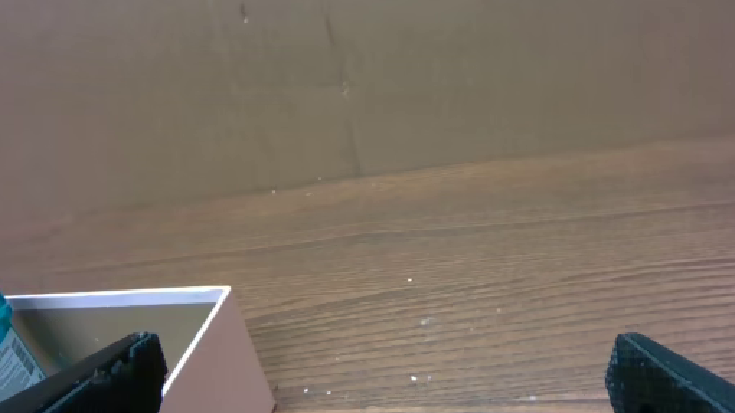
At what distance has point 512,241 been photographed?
1.462 ft

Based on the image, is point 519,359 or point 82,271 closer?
point 519,359

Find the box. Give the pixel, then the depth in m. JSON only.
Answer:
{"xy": [218, 361], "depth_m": 0.261}

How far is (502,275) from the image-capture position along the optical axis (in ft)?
1.324

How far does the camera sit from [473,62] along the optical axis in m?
0.554

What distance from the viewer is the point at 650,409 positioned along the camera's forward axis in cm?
8.1

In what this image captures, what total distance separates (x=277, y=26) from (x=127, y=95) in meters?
0.230

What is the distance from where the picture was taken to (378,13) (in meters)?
0.539

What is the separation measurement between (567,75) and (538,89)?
0.120 ft

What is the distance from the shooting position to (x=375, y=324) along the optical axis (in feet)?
1.251

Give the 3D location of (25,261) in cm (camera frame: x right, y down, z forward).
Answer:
(-43.6, 7.0, 60.5)

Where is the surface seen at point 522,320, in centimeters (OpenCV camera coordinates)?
(11.7, 8.6, 35.3)

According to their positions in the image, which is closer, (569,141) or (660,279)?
(660,279)

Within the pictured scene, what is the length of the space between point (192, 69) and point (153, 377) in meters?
0.570

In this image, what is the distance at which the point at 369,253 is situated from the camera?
0.472 m

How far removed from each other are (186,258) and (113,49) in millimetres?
291

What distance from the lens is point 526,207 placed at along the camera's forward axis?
0.493 metres
